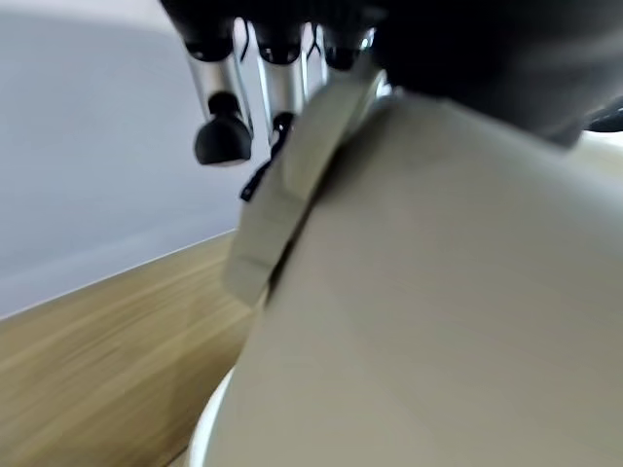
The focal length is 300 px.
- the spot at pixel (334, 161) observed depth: 7.1 centimeters
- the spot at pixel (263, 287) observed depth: 8.6 centimeters
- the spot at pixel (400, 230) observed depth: 6.4 centimeters
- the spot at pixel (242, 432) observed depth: 9.1 centimeters
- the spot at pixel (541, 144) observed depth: 6.0 centimeters
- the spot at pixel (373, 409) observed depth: 6.1 centimeters
